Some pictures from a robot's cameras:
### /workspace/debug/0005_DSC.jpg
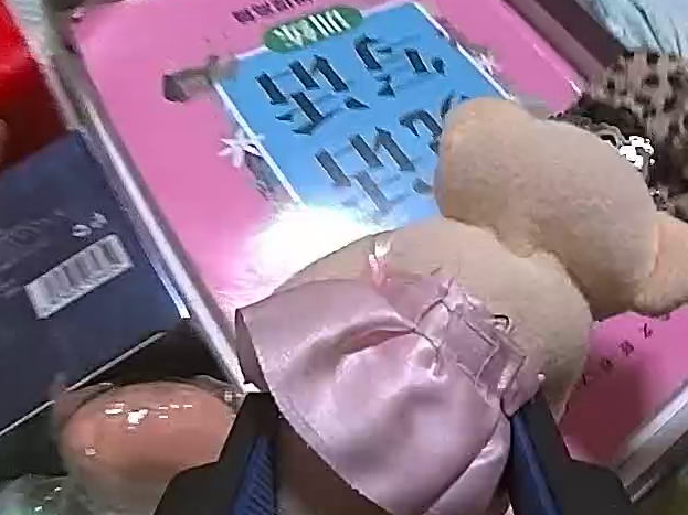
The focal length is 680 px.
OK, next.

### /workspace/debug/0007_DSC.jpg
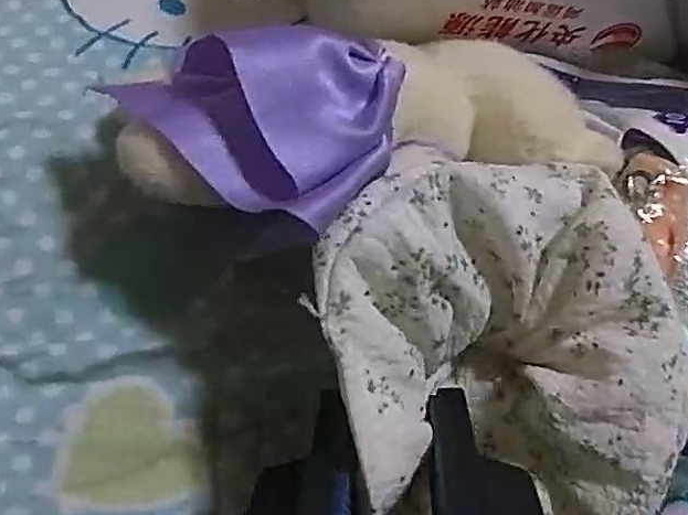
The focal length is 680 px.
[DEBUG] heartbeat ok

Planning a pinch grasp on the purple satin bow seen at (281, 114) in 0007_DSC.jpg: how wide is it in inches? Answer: 1.5 inches
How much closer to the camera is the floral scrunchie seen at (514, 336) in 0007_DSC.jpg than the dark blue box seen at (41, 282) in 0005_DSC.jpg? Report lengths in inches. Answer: 1.8 inches
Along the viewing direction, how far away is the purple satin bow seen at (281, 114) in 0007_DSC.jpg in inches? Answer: 4.2 inches
